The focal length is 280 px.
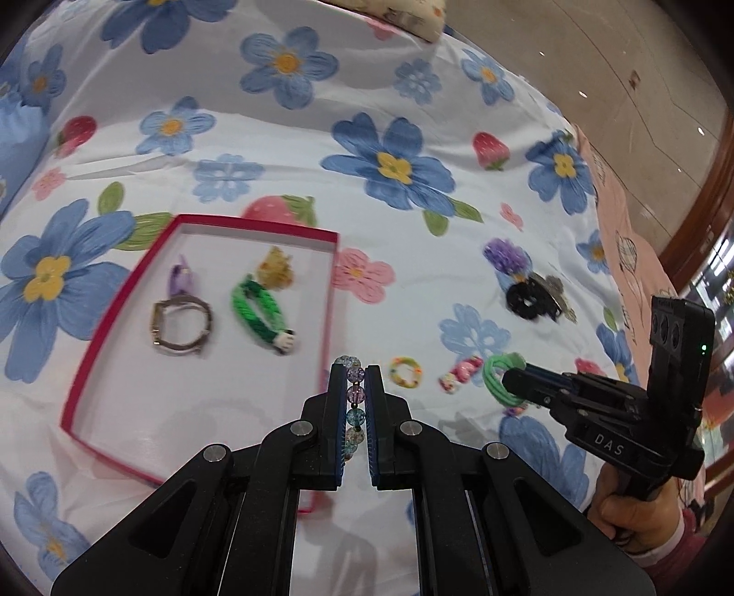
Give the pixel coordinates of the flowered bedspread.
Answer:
(413, 92)

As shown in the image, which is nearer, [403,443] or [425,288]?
[403,443]

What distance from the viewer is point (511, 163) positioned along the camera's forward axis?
0.59 metres

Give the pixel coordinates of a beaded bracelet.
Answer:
(354, 404)

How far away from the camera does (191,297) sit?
242 millimetres

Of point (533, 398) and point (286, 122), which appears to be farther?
point (286, 122)

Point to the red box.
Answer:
(328, 294)

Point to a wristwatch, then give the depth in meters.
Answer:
(181, 328), 0.231 meters

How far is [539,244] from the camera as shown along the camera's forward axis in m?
0.57

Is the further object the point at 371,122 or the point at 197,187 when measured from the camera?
the point at 371,122

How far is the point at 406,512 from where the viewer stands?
0.540 feet

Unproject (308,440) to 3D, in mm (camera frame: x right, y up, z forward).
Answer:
(-13, -40, 74)

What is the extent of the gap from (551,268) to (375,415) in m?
0.63

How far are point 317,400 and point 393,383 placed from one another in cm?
16.0

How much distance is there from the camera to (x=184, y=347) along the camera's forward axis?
0.21m

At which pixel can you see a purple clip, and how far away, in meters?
(184, 278), 0.246 meters

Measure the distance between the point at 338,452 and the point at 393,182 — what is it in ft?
1.60

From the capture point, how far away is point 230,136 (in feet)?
1.28

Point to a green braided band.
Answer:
(255,307)

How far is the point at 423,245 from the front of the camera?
38.6 cm

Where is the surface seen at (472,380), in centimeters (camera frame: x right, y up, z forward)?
(12.3, -8.2, 27.0)

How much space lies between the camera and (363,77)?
0.42 metres

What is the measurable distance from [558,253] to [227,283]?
28.84 inches
